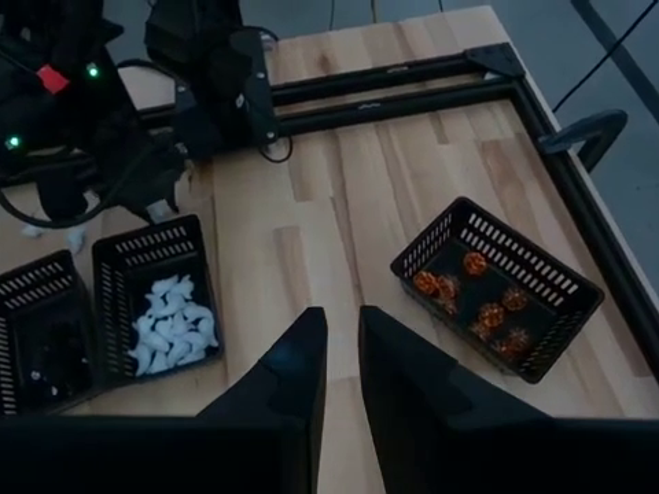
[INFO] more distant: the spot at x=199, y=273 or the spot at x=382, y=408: The spot at x=199, y=273.
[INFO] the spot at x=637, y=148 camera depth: 68 inches.
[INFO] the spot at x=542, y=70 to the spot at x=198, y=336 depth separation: 59 inches.
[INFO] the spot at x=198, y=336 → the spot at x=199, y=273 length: 3 inches.
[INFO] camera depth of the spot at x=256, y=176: 21 inches.
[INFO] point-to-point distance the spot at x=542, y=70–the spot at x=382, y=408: 86 inches.
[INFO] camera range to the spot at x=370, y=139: 22 inches.
